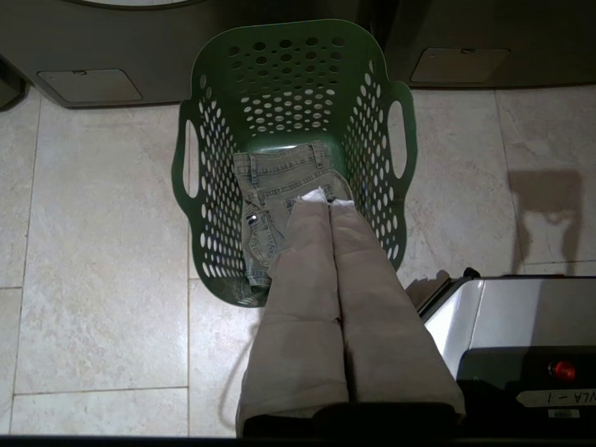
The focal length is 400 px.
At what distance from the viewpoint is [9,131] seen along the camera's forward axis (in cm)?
84.5

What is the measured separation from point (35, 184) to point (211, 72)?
0.497 meters

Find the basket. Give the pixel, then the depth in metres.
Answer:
(290, 81), 0.679 metres

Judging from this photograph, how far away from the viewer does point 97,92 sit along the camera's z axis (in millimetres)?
784

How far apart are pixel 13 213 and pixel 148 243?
28.9 cm

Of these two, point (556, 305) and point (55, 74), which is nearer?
point (556, 305)

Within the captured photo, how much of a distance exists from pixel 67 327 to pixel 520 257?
0.893 meters

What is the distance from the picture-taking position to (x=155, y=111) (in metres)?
0.862

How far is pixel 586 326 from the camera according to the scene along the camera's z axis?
515 mm

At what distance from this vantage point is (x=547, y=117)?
2.838 feet

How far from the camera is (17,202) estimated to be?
81.5 centimetres

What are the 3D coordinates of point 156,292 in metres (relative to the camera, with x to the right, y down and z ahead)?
(-0.278, 0.133, 0.781)

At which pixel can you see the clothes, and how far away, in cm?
(269, 187), 74.5 cm

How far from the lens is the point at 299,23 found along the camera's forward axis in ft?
1.855

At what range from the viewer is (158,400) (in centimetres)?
73.6

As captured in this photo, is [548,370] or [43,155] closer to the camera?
[548,370]

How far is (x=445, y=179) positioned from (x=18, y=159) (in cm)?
89.0

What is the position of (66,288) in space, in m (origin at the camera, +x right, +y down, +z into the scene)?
(-0.457, 0.128, 0.780)
